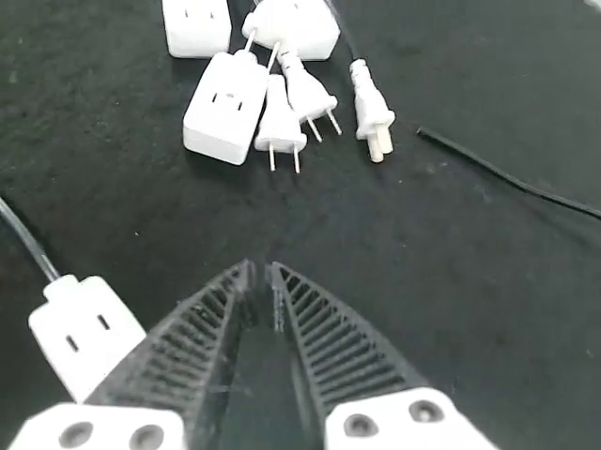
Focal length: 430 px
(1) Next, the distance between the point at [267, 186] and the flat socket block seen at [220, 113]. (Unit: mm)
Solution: 40 millimeters.
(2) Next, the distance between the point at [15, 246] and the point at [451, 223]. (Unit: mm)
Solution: 201 millimeters.
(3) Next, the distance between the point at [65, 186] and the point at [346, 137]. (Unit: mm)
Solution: 136 millimeters.
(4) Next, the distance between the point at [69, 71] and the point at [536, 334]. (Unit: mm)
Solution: 261 millimeters.
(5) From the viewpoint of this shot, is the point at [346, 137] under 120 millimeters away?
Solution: No.
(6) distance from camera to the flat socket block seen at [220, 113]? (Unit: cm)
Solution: 19.1 centimeters.
